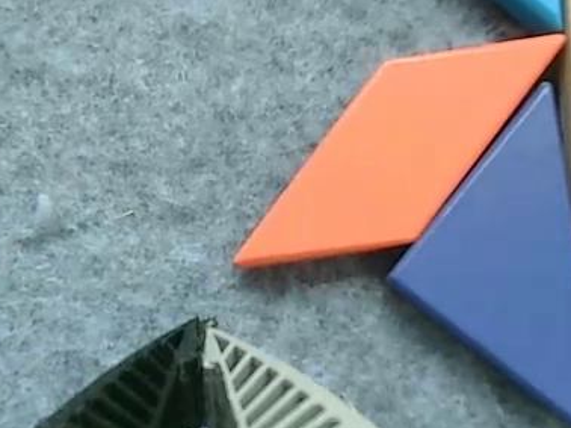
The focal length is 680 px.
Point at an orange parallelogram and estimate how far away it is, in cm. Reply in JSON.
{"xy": [401, 153], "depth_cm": 12.6}
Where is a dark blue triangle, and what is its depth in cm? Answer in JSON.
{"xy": [514, 263], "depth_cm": 12.2}
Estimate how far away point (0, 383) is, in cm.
14.0
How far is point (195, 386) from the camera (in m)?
0.118
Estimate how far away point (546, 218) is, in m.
0.123
